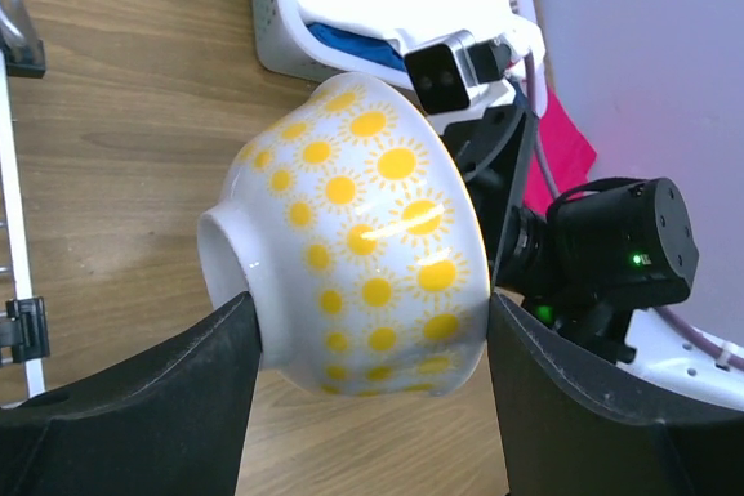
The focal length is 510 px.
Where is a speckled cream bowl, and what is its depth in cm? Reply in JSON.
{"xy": [343, 220], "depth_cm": 12.8}
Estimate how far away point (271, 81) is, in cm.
44.7
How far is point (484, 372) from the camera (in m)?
0.594
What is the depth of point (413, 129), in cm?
13.6
